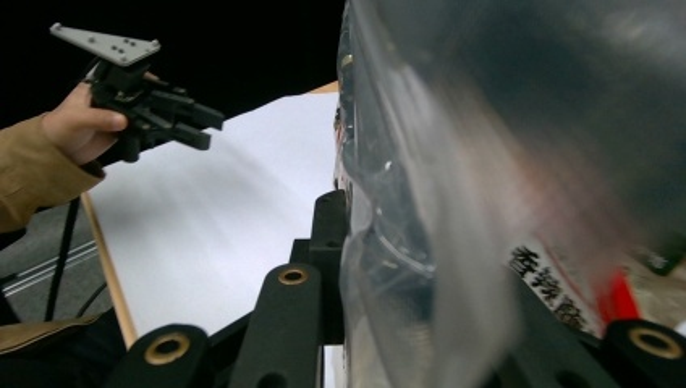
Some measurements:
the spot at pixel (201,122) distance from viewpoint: 17.7 in.
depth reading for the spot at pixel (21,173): 15.7 in.
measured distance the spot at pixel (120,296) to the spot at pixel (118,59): 10.9 in.
